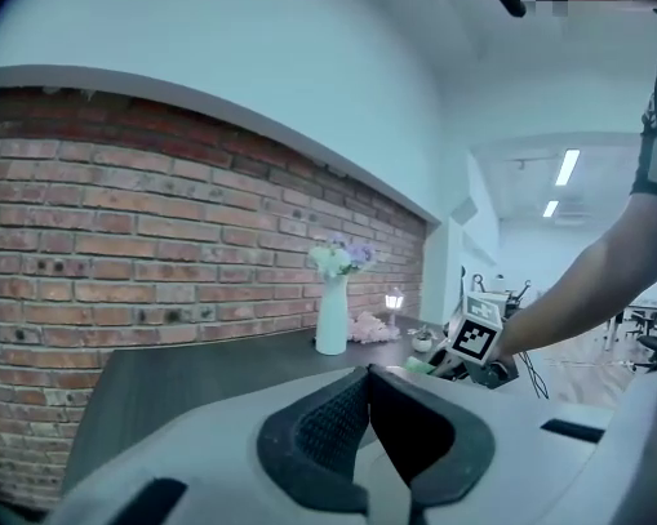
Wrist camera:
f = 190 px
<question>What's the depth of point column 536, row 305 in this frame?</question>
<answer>Roughly 0.21 m.</answer>
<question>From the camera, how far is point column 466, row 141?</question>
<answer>Roughly 1.20 m.</answer>
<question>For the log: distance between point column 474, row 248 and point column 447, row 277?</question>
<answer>Roughly 1.66 m.</answer>
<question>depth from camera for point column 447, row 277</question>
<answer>Roughly 1.28 m.</answer>
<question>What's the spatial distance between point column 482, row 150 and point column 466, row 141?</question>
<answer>Roughly 0.20 m.</answer>
